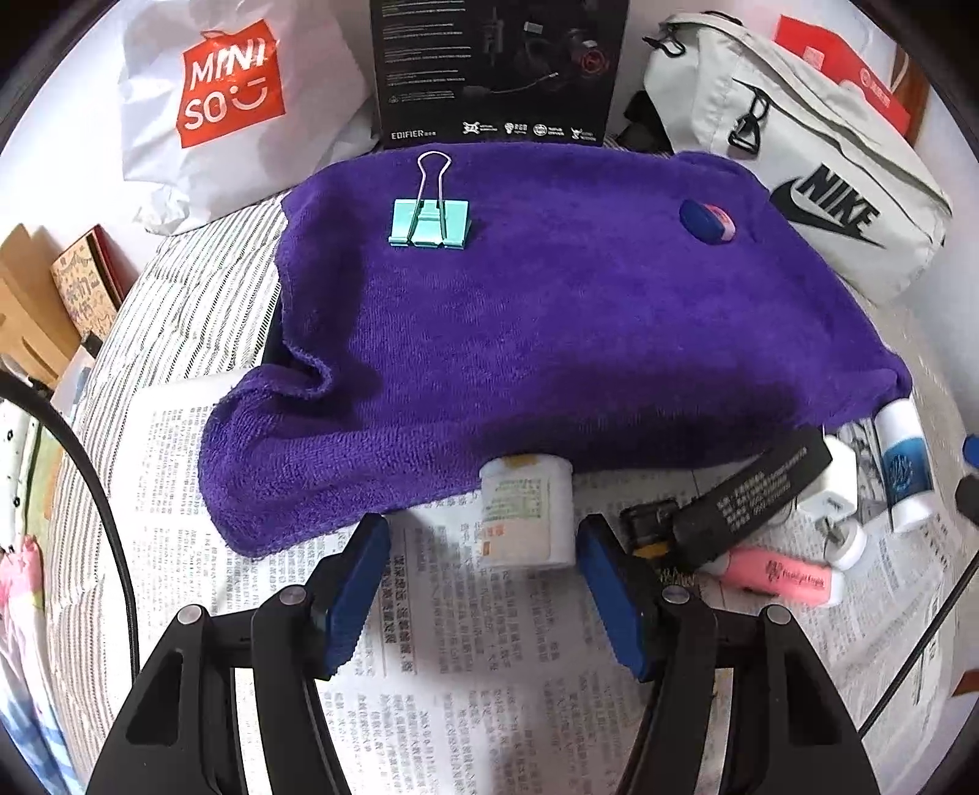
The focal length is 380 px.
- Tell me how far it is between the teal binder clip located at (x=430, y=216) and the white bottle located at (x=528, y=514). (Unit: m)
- about 0.16 meters
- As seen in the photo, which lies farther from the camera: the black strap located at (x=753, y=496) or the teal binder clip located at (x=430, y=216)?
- the teal binder clip
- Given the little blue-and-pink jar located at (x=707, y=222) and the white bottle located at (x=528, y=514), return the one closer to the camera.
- the white bottle
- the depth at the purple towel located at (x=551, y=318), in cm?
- about 16 centimeters
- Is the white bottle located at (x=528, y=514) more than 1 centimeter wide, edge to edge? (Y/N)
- Y
